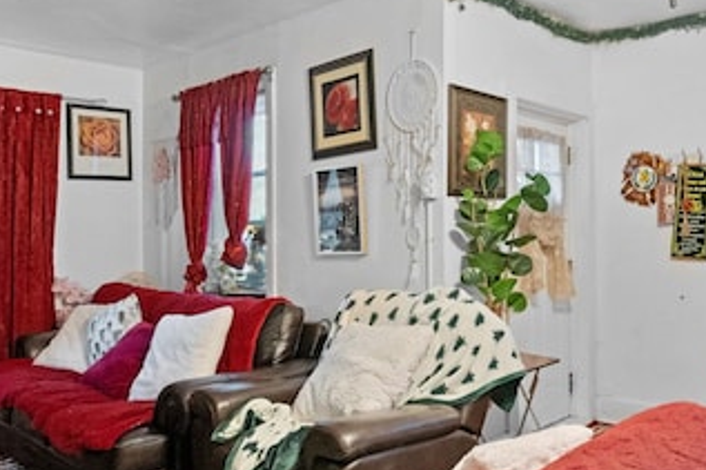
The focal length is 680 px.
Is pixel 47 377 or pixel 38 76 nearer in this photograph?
pixel 47 377

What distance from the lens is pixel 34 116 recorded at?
5.06 metres

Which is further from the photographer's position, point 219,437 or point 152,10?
point 152,10

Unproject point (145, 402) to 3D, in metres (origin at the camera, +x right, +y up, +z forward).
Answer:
(-0.89, -0.74, 3.20)

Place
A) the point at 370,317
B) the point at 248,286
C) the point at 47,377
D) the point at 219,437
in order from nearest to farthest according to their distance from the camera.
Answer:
the point at 219,437
the point at 370,317
the point at 47,377
the point at 248,286

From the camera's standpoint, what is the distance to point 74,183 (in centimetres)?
530

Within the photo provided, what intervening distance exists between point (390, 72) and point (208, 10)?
49.4 inches

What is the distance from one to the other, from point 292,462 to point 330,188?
76.1 inches

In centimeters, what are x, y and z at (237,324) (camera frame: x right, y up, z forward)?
(-56, -45, 358)

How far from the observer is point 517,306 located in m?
3.28

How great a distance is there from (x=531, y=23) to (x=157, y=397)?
9.10ft

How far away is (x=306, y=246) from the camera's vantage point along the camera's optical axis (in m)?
4.15

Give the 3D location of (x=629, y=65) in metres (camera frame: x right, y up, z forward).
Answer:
(1.73, 1.07, 4.08)

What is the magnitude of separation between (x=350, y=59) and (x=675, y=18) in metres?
1.93

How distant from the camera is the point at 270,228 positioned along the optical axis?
4.39 meters

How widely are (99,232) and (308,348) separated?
250cm

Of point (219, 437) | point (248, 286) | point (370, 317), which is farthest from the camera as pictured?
point (248, 286)

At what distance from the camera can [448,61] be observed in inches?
132

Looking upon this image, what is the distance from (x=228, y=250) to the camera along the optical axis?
4.59m

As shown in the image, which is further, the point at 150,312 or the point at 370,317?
the point at 150,312

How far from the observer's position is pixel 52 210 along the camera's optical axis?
5121mm

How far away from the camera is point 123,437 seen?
2.84 metres

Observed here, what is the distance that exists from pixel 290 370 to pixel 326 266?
37.7 inches
